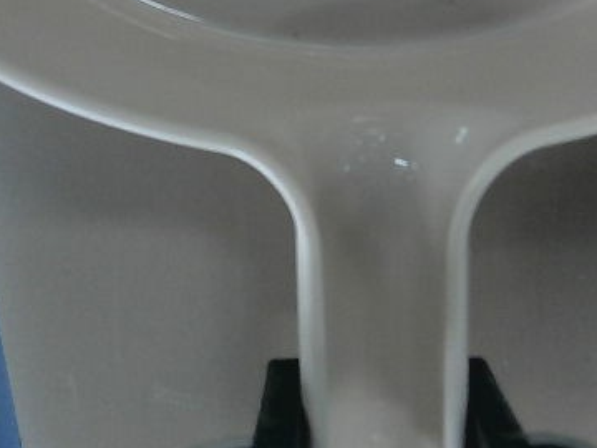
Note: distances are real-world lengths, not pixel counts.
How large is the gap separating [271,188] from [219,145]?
6.2 centimetres

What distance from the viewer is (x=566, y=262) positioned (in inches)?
8.22

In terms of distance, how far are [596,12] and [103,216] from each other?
0.442ft

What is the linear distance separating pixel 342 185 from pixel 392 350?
0.114 ft

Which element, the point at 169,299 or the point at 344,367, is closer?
the point at 344,367

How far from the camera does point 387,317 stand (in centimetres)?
15.5

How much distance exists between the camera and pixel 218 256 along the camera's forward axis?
212 millimetres

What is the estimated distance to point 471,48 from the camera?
7.40 inches

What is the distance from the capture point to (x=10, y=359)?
0.226 m

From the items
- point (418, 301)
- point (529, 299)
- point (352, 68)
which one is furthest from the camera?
point (529, 299)

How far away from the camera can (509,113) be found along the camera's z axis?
5.80 inches

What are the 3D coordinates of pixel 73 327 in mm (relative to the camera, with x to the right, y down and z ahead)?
(-63, 29, 221)

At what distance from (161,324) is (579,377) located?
0.120m

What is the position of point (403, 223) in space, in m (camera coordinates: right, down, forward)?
(0.021, 0.000, 0.155)

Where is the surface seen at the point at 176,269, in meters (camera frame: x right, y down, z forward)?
(-0.033, 0.012, 0.214)

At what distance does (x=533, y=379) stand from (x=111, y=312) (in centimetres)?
12.1

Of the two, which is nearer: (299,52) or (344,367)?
(344,367)

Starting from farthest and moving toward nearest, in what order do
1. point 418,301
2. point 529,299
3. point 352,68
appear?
point 529,299, point 352,68, point 418,301

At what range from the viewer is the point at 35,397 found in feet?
0.754

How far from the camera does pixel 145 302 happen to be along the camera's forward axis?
0.218 meters

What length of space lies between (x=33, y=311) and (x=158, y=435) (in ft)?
0.170

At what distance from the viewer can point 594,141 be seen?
197 mm

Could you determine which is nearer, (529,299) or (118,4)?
(118,4)
